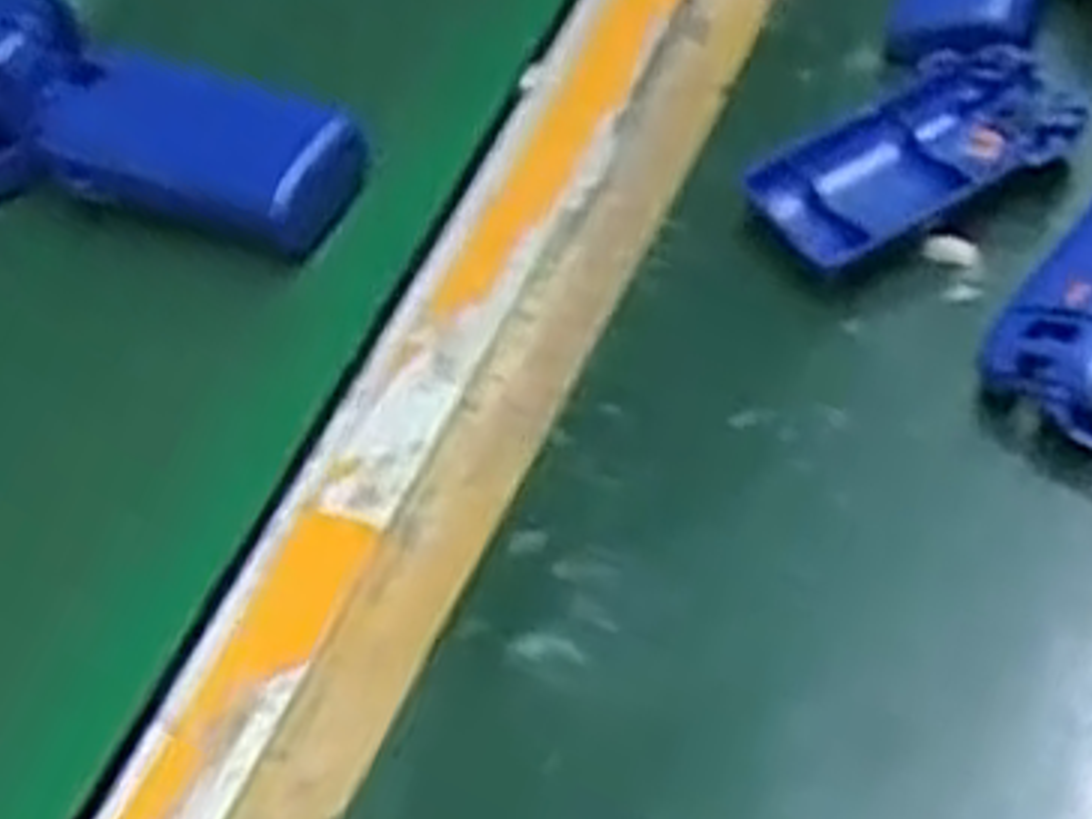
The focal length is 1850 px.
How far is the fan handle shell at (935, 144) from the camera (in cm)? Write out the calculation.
Opposite edges: (767, 233), (1050, 82)
Real size ≈ 8.9 cm
Size in the image = √((1050 - 767)² + (233 - 82)²) = 321 px
Distance = focal length · real size / size in the image = 1850 · 8.9 / 321 = 51.3 cm
